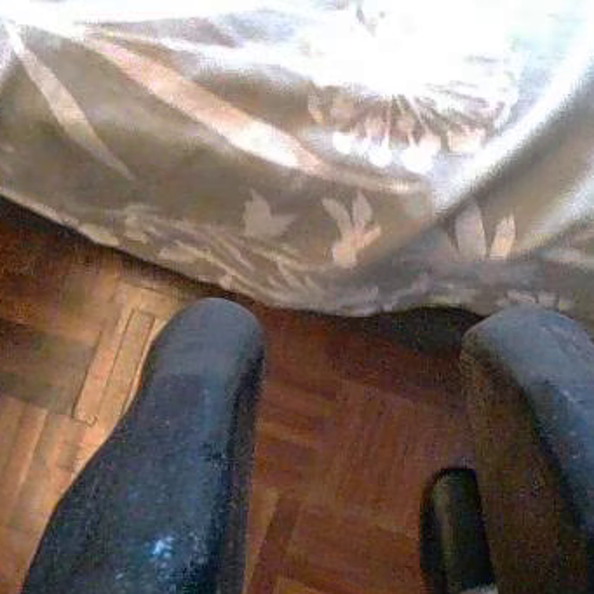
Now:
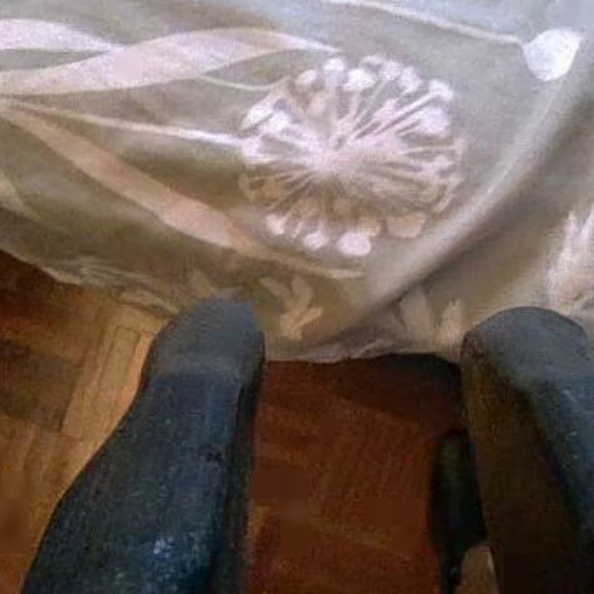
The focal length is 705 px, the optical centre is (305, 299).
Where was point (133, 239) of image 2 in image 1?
[198, 166]
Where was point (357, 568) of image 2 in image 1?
[371, 550]
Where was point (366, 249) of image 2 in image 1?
[428, 164]
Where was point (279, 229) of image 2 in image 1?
[346, 146]
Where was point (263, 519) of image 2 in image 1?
[275, 504]
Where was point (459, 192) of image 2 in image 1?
[515, 109]
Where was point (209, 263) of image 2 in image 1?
[273, 186]
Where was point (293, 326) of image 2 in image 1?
[348, 251]
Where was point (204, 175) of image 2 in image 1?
[275, 97]
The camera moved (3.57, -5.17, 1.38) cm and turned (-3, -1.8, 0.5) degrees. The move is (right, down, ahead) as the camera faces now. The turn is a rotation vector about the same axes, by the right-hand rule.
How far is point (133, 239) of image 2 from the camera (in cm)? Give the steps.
Same point in image 1: (198, 166)
Lens distortion: small
With the camera's turn undone = (198, 166) rotated by (3, 1.8, -0.5) degrees = (218, 129)
Disparity in y = 129 - 239 = -110 px
Pixels from centre = 129 - 299 = -170 px
Depth = (focal length × move down - pixels from centre × move ahead) / disparity = (705 × (-5.17) - (-170) × 1.38) / (-110) = (-3644.85 - (-234.6)) / (-110) = -3410.25 / (-110) = 31.0 cm
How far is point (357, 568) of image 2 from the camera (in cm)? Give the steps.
Same point in image 1: (371, 550)
Lens distortion: small
With the camera's turn undone = (371, 550) rotated by (3, 1.8, -0.5) degrees = (394, 509)
Disparity in y = 509 - 568 = -59 px
Pixels from centre = 509 - 299 = 210 px
Depth = (focal length × move down - pixels from centre × move ahead) / disparity = (705 × (-5.17) - 210 × 1.38) / (-59) = (-3644.85 - 289.8) / (-59) = -3934.65 / (-59) = 66.7 cm
